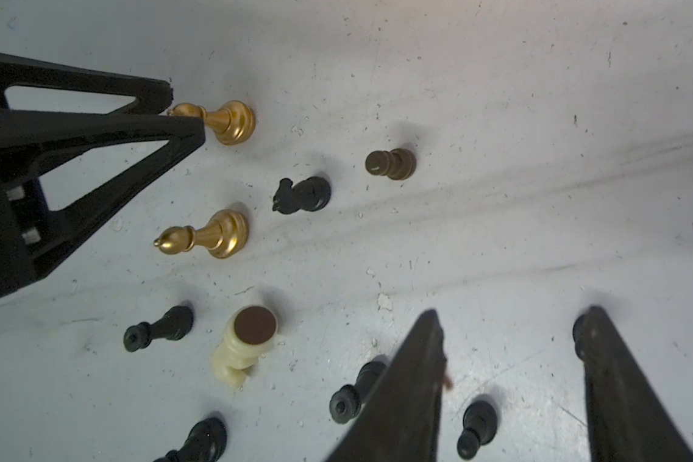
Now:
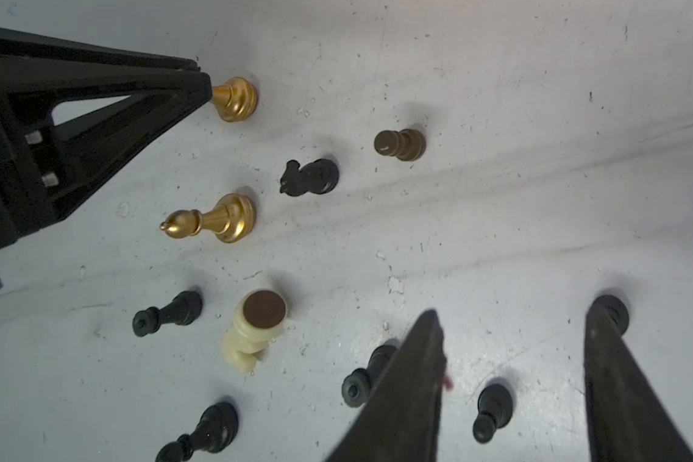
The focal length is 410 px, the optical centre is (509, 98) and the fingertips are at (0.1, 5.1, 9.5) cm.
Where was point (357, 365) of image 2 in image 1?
[345, 381]
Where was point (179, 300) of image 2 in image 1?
[170, 315]
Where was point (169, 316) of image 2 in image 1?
[160, 330]
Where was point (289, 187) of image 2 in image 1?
[282, 205]
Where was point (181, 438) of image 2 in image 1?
[169, 454]
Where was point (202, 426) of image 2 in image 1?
[190, 442]
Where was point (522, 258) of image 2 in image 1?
[508, 277]
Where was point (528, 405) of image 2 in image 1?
[512, 422]
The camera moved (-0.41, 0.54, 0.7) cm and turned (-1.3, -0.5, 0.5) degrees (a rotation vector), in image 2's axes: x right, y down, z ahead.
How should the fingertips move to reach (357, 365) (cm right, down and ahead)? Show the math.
In image 1: (345, 381)
Lens distortion: small
Without the rotation = (345, 381) rotated by (1.3, 0.5, -0.5) degrees = (354, 368)
Shift in x = 354 - 357 = -3 px, too small to triangulate
Estimated depth ≈ 20.2 cm
Right of the camera ≈ -7.5 cm
Down from the camera ≈ 12.3 cm
From the fingertips = (right, down, depth) - fingertips = (-7.5, 12.3, 20.2) - (0.1, 5.1, 9.5) = (-7.6, 7.2, 10.7) cm
Would closing now pinch that exact spot? no
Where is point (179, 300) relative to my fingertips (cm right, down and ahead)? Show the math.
In image 1: (170, 315)
Lens distortion: small
Without the rotation = (170, 315) rotated by (1.3, 0.5, -0.5) degrees = (182, 305)
Shift in y = 305 - 300 = 5 px, too small to triangulate
Estimated depth ≈ 22.9 cm
Right of the camera ≈ -18.5 cm
Down from the camera ≈ 10.5 cm
From the fingertips = (right, down, depth) - fingertips = (-18.5, 10.5, 22.9) - (0.1, 5.1, 9.5) = (-18.6, 5.4, 13.4) cm
Would closing now pinch that exact spot? no
